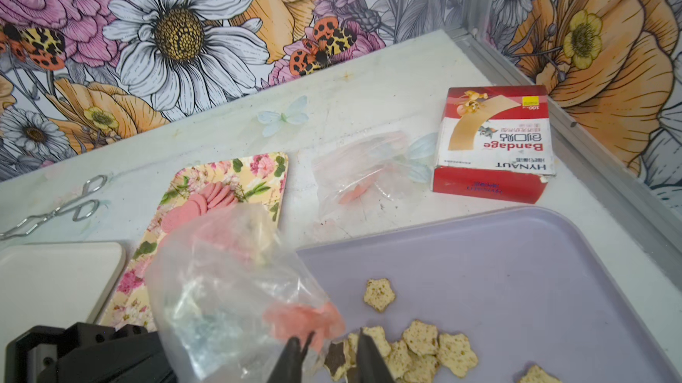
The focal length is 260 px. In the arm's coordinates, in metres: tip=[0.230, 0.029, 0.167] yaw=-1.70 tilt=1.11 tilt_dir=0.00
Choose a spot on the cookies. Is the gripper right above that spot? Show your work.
Cookies: pixel (419, 346)
Where the gripper would land: (378, 377)
Offset right in the image ~ 0.037 m
Offset up in the image ~ 0.020 m
Image right, in the arm's axes = (cos(yaw), sin(yaw)) = (cos(-1.70), sin(-1.70)) = (-0.129, -0.992)
Image up, in the arm's axes = (-sin(yaw), cos(yaw)) = (0.992, -0.129)
Move = offset right * image right + offset up * image up = 0.037 * (-0.129, -0.992) + 0.020 * (0.992, -0.129) = (0.015, -0.039) m
New position = tip + move = (0.230, 0.029) + (0.015, -0.039) = (0.245, -0.010) m
Distance to move = sqrt(0.015**2 + (-0.039)**2) = 0.042 m
Lined up (within 0.02 m)? 0.042 >= 0.02, so no
